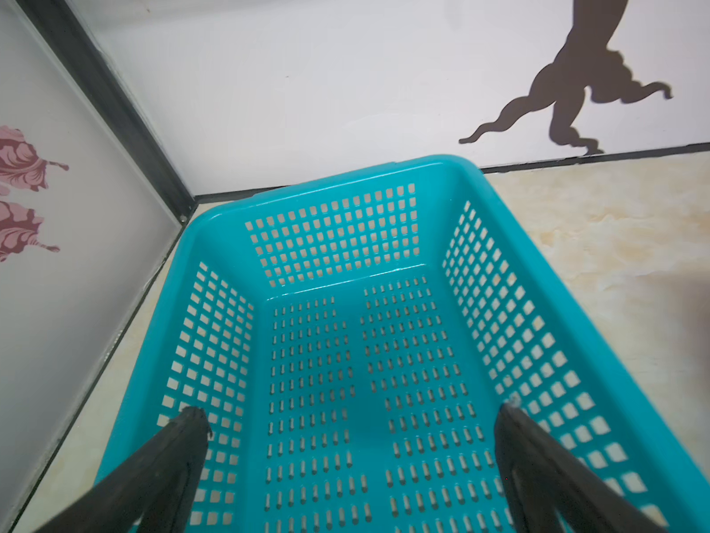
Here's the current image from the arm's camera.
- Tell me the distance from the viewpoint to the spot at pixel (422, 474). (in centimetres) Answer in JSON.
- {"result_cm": 21.6}
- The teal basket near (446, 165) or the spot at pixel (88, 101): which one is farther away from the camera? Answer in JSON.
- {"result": "spot at pixel (88, 101)"}
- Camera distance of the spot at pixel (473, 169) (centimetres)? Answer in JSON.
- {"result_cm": 25.1}
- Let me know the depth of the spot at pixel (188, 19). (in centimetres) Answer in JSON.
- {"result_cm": 32.7}
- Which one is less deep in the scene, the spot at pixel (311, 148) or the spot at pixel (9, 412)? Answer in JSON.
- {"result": "spot at pixel (9, 412)"}
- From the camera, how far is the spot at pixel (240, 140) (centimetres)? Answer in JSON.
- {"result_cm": 42.9}
